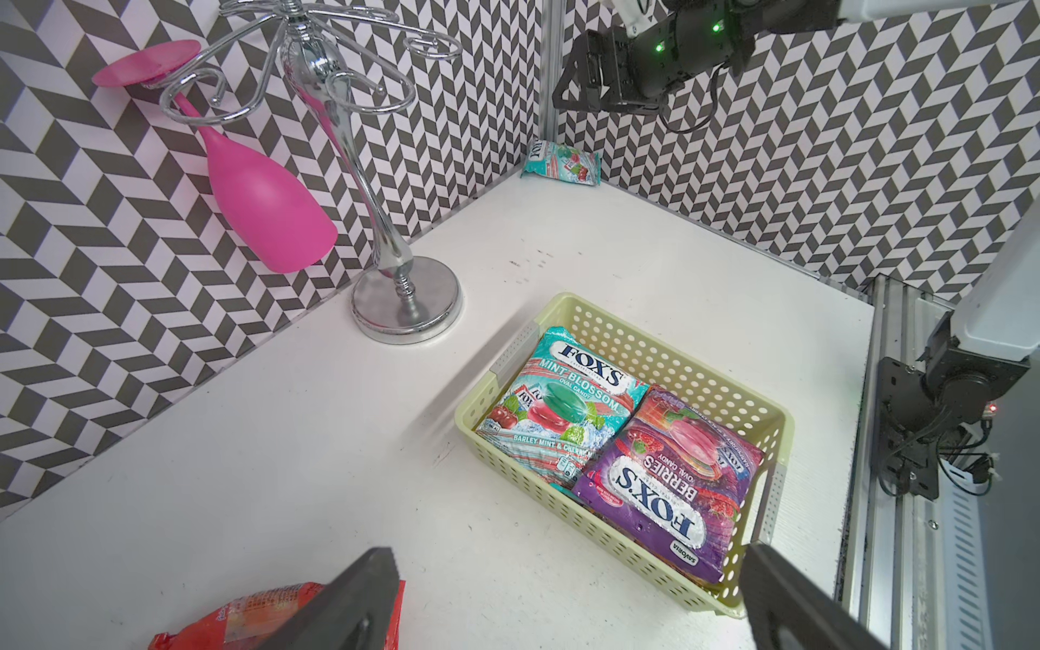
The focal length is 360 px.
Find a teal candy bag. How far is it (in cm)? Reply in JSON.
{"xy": [554, 161], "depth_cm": 70.6}
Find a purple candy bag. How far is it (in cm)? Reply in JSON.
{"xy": [666, 483], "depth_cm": 33.4}
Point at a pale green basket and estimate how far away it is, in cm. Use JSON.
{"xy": [626, 346], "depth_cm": 44.1}
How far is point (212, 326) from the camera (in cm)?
42.5
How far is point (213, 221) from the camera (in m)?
0.385
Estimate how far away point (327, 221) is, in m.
0.400
